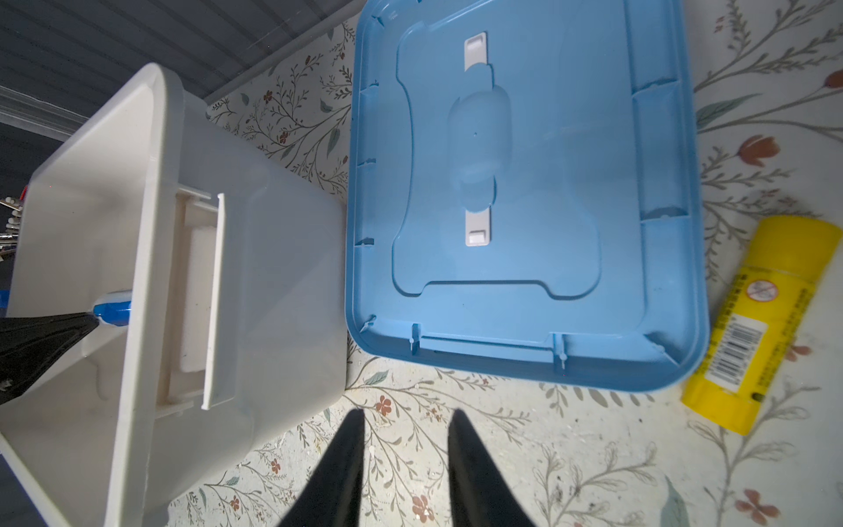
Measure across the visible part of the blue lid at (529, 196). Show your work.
Physical span ~ 25.3 cm
Endpoints: (348, 196), (700, 196)
Span in pixels = 700 - 348 = 352 px
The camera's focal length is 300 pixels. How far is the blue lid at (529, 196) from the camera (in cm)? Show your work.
Depth = focal length * physical span / span in pixels = 300 * 25.3 / 352 = 21.6 cm
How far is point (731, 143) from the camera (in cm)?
16.4
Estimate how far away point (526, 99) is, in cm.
21.9
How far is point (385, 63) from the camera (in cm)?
29.4
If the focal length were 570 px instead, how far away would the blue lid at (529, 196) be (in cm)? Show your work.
Depth = focal length * physical span / span in pixels = 570 * 25.3 / 352 = 41.0 cm
